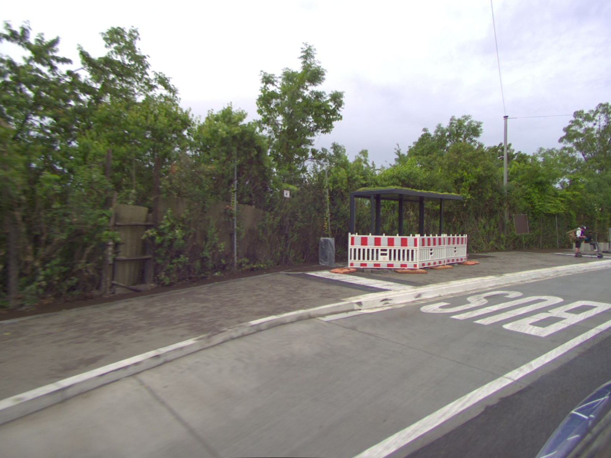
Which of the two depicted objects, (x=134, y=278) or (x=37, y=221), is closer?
(x=37, y=221)

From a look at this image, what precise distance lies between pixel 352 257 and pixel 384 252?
3.89 metres

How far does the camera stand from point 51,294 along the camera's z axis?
233 inches

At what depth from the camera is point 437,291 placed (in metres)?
8.75

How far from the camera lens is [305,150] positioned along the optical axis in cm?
1499

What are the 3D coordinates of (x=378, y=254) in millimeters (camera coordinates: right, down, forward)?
(2630, 906, 14064)

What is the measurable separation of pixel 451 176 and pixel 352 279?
14923mm

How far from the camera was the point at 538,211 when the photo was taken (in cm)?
2628

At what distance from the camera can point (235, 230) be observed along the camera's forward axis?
9508 mm

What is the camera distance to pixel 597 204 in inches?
1282

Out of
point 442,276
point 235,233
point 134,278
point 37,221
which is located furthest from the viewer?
point 442,276

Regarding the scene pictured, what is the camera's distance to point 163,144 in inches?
386

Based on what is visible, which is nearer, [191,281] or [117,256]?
[117,256]

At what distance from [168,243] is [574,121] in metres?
46.2

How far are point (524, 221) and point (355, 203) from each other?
49.8 feet

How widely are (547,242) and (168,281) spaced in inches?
1097

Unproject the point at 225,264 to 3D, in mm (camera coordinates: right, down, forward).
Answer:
(-2007, 856, 9305)

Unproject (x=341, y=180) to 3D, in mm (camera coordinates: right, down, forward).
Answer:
(1348, -1748, 14279)

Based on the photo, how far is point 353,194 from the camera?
42.9 feet

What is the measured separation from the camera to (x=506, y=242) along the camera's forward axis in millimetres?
23772

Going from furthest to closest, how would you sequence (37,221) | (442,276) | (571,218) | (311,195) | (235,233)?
1. (571,218)
2. (311,195)
3. (442,276)
4. (235,233)
5. (37,221)

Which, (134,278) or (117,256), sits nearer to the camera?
(117,256)

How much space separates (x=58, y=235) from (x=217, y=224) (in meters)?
3.88
